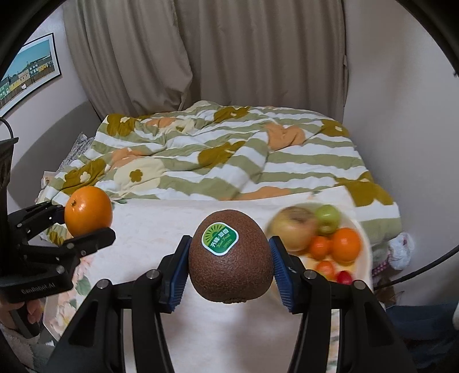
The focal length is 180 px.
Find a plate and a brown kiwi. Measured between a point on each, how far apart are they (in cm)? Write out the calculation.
Plate: pixel (363, 238), depth ~ 23.3 cm
Brown kiwi: pixel (231, 256), depth ~ 8.7 cm
Offset in the image plane ~ 23.2 cm
Depth offset = 23.3 - 8.7 = 14.6 cm
Straight-line distance = sqrt(offset in the image plane**2 + depth offset**2) = sqrt(23.2**2 + 14.6**2) = 27.4 cm
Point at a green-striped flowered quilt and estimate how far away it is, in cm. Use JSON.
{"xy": [229, 155], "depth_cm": 70.9}
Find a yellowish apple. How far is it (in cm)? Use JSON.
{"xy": [293, 231], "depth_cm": 23.2}
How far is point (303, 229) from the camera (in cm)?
22.9
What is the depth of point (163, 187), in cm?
68.8
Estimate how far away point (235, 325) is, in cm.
20.8
